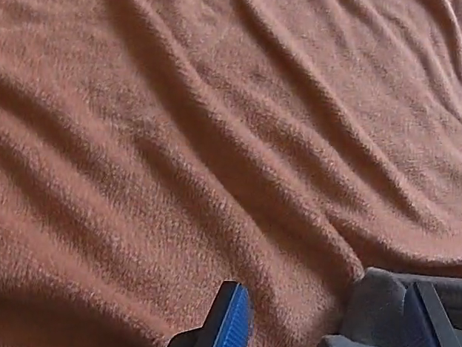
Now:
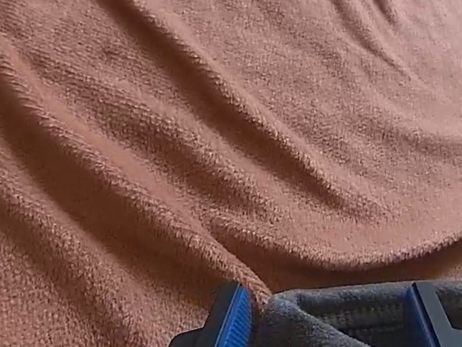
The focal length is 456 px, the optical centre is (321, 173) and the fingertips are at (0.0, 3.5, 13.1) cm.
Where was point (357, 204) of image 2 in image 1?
[428, 220]
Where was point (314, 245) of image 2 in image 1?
[397, 241]
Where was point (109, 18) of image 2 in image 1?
[257, 47]
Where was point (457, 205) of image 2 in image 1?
out of view
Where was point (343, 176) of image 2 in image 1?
[420, 198]
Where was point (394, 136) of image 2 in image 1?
[459, 177]
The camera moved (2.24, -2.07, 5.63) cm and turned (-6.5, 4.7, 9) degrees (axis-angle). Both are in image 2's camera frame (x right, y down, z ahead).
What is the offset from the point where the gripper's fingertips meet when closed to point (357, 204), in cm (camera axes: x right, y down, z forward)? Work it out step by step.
In image 1: (428, 220)
Lens distortion: small
With the camera's turn undone = (428, 220) rotated by (6.5, -4.7, -9) degrees = (391, 154)
Shift in y = 154 - 204 = -50 px
Pixels from centre = 154 - 173 = -19 px
Depth = (focal length * move down - pixels from centre * move ahead) / shift = (456 * (-2.07) - (-19) * 5.63) / (-50) = (-943.92 - (-106.97)) / (-50) = -836.95 / (-50) = 16.7 cm
Right of the camera = (x - centre x) * depth / focal length = (357 - 321) * 16.7 / 456 = 1.3 cm
Down from the camera = (y - centre y) * depth / focal length = (204 - 173) * 16.7 / 456 = 1.1 cm
Offset = (right, down, depth) - fingertips = (1.3, 1.1, 16.7) - (0.0, 3.5, 13.1) = (1.3, -2.4, 3.6) cm
If I closed now, would that point be between the fingertips? no
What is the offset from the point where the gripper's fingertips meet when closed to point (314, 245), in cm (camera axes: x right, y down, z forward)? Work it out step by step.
In image 1: (397, 241)
Lens distortion: small
With the camera's turn undone = (397, 241) rotated by (6.5, -4.7, -9) degrees = (364, 179)
Shift in y = 179 - 245 = -66 px
Pixels from centre = 179 - 173 = 6 px
Depth = (focal length * move down - pixels from centre * move ahead) / shift = (456 * (-2.07) - 6 * 5.63) / (-66) = (-943.92 - 33.78) / (-66) = -977.7 / (-66) = 14.8 cm
Right of the camera = (x - centre x) * depth / focal length = (314 - 321) * 14.8 / 456 = -0.2 cm
Down from the camera = (y - centre y) * depth / focal length = (245 - 173) * 14.8 / 456 = 2.3 cm
Offset = (right, down, depth) - fingertips = (-0.2, 2.3, 14.8) - (0.0, 3.5, 13.1) = (-0.2, -1.2, 1.7) cm
If I closed now, would that point be between the fingertips? no
